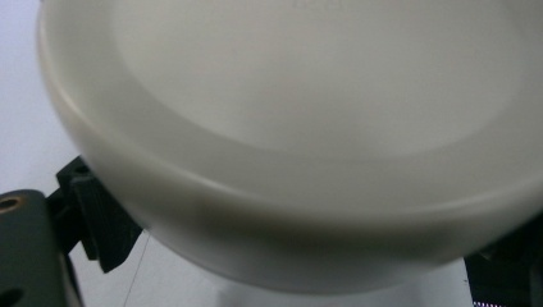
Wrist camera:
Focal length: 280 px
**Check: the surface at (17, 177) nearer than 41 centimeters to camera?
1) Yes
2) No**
1

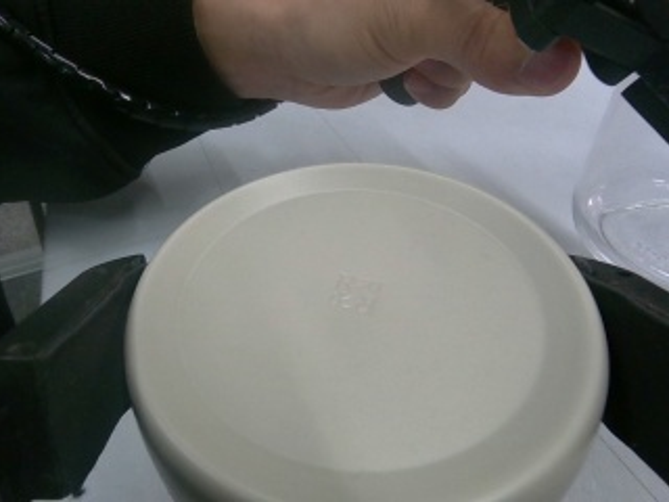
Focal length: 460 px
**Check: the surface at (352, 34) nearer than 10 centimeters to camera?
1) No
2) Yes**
1

